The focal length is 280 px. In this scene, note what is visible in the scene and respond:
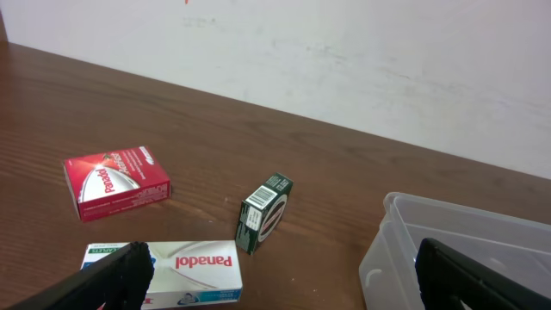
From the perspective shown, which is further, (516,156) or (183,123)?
(516,156)

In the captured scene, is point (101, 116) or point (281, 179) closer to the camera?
point (281, 179)

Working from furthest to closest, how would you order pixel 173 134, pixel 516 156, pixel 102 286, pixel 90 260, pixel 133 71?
1. pixel 516 156
2. pixel 133 71
3. pixel 173 134
4. pixel 90 260
5. pixel 102 286

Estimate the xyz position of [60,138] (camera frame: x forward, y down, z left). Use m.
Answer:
(0.365, -0.023, 0.286)

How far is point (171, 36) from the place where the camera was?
54.3cm

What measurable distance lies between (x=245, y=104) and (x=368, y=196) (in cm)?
31.7

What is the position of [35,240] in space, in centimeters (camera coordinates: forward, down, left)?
(24.5, 7.5, 21.4)

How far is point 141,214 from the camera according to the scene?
296 mm

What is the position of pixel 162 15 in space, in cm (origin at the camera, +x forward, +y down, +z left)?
(52.3, -26.5, 21.8)

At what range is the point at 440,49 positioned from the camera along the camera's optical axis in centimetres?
52.9

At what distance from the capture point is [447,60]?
1.766ft

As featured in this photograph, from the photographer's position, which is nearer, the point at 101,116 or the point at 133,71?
the point at 101,116

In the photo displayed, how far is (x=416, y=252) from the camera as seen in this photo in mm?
203

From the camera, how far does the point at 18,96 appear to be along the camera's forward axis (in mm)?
420

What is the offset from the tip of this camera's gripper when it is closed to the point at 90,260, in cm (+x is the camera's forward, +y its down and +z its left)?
(11.9, 4.8, 14.4)

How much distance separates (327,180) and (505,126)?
18.22 inches

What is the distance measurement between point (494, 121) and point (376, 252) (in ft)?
1.76

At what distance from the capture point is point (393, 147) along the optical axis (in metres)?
0.60

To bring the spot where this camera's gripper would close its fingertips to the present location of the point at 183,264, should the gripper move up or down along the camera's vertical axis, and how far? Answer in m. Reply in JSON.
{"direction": "down", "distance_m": 0.057}

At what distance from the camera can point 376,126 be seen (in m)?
0.62

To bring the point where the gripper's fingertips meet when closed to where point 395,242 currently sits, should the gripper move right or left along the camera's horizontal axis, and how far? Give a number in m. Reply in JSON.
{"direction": "right", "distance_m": 0.096}

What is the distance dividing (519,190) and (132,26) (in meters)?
0.85

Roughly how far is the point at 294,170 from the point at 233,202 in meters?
0.13

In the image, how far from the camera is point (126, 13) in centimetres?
52.5

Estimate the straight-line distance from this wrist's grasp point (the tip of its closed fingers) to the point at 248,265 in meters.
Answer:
0.20

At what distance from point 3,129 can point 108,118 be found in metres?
0.12

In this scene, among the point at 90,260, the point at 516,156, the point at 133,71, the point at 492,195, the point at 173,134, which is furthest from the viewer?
the point at 516,156
